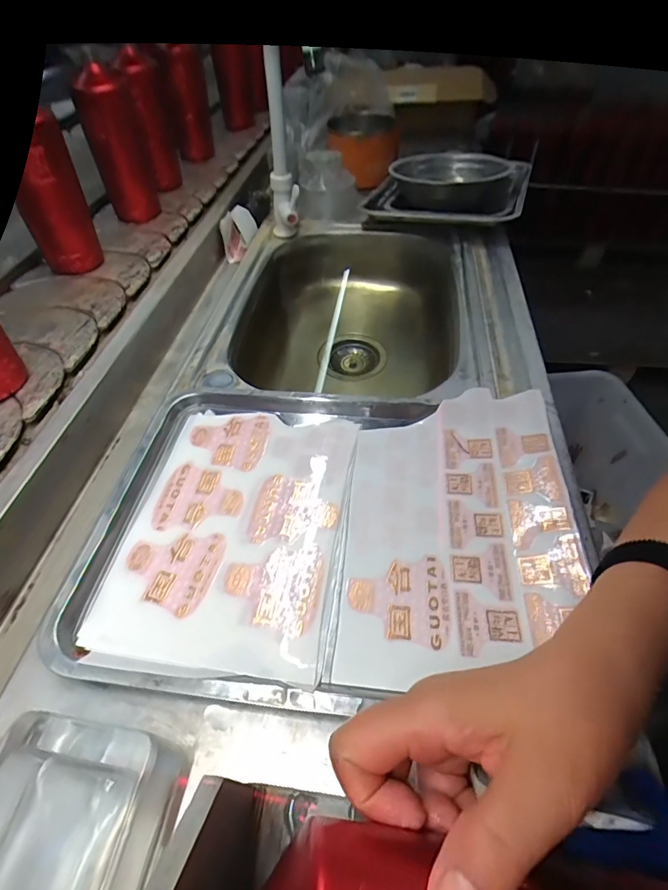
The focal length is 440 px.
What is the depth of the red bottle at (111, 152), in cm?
68.6
